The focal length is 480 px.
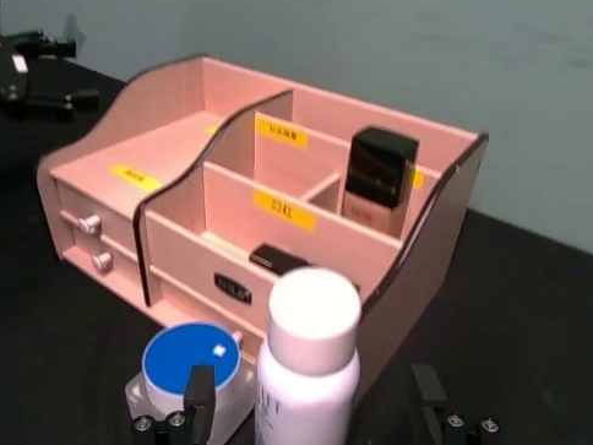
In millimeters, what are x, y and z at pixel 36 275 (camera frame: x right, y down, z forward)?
(-213, 43, 389)

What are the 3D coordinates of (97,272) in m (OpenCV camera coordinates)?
(-0.162, 0.041, 0.390)

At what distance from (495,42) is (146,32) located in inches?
19.90

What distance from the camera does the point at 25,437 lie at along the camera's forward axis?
0.904ft

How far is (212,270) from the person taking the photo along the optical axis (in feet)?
0.99

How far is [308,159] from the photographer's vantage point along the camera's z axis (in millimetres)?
369

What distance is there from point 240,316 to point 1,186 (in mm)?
350

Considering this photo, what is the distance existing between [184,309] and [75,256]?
12.0 centimetres

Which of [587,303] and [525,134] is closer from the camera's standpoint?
[587,303]

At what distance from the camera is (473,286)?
0.41 m

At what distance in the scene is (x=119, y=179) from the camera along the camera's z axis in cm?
36.6

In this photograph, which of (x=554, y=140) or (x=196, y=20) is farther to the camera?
(x=196, y=20)

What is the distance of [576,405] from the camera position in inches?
12.59

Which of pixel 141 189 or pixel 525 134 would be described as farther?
pixel 525 134

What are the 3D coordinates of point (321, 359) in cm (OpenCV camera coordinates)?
(0.8, 4.7, 16.3)

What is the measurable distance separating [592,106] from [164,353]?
415 mm

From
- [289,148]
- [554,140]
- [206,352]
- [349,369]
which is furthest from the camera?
[554,140]

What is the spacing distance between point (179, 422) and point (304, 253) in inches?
7.78

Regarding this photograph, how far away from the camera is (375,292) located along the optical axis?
256 millimetres

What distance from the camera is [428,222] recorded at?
0.28 metres

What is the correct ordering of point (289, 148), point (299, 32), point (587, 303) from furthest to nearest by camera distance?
point (299, 32)
point (587, 303)
point (289, 148)

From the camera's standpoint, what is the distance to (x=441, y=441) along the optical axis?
135 millimetres

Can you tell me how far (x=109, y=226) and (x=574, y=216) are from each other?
433mm
